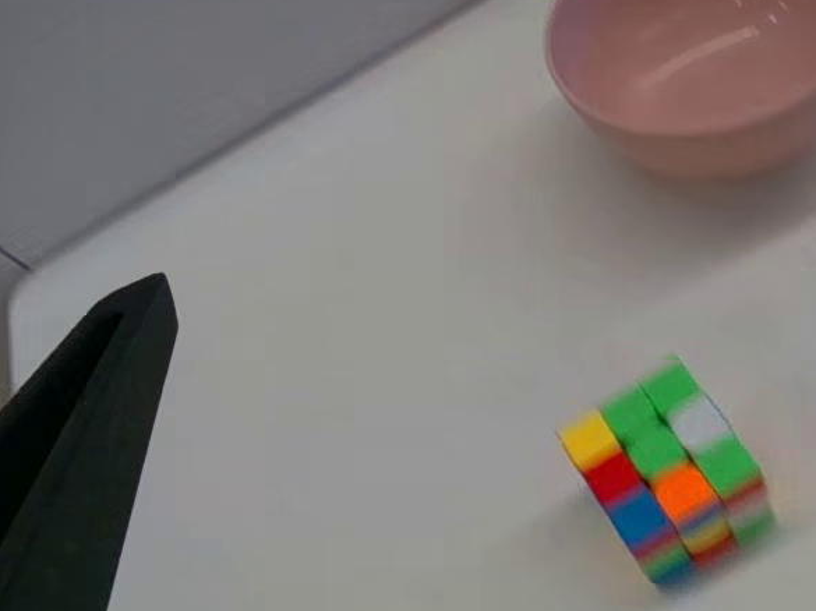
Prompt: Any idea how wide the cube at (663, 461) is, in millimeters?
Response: Around 54 mm across.

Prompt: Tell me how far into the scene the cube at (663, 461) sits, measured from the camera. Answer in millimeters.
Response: 322 mm or so.

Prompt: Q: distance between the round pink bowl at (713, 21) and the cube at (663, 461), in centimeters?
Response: Looks like 24.9 cm.

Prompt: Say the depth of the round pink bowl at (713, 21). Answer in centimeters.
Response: 45.3 cm or so.

